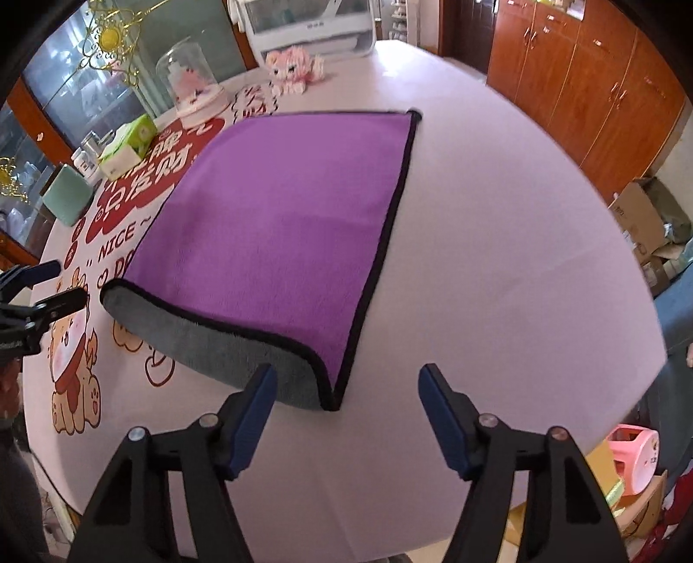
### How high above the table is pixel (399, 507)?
0.0 cm

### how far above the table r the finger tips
5.1 cm

